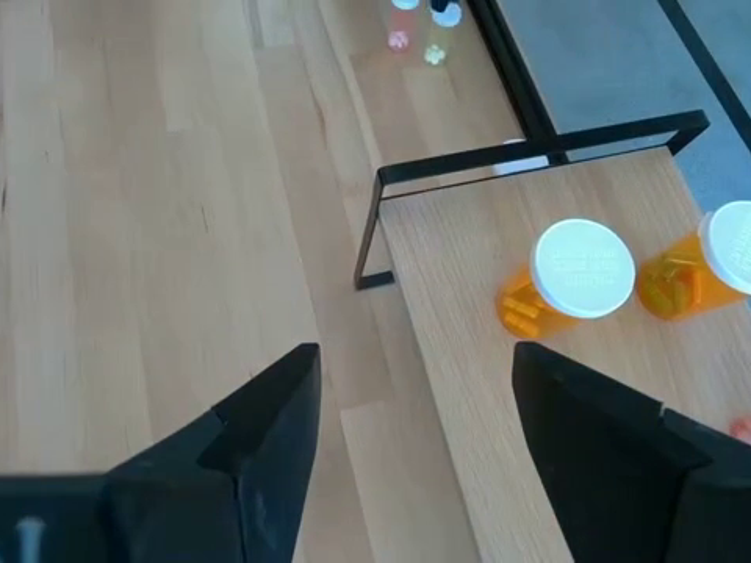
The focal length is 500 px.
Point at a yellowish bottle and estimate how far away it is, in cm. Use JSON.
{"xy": [573, 286], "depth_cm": 22.2}
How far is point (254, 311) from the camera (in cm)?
41.5
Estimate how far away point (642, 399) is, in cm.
7.5
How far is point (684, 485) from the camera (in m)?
0.056
